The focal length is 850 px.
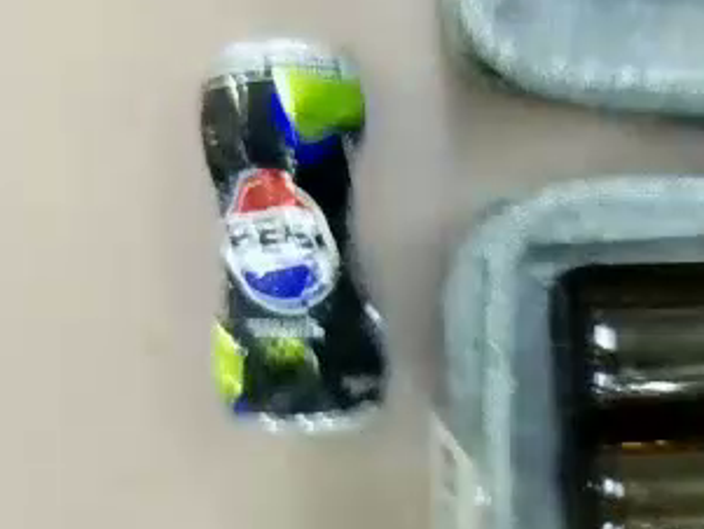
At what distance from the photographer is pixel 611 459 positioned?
28.3cm

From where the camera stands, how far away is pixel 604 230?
26.8cm

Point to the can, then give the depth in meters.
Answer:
(291, 268), 0.287 meters

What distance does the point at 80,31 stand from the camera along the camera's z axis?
0.336 metres

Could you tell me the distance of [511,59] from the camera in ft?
0.765

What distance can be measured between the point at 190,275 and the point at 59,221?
6.2 centimetres

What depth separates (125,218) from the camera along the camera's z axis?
34.0 cm

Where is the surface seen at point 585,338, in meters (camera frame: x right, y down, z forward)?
(0.081, 0.025, 0.285)

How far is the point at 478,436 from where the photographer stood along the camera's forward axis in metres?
0.263

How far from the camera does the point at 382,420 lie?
0.337 metres

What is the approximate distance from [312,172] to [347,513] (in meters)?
0.145

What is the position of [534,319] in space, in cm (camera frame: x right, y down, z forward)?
(6.9, 2.0, 31.7)

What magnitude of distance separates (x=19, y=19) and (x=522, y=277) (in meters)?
0.236

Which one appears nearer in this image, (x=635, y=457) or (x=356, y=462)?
(x=635, y=457)

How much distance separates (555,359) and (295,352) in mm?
103

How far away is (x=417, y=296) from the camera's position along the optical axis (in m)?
0.332

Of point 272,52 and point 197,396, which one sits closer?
point 272,52

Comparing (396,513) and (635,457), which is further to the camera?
(396,513)
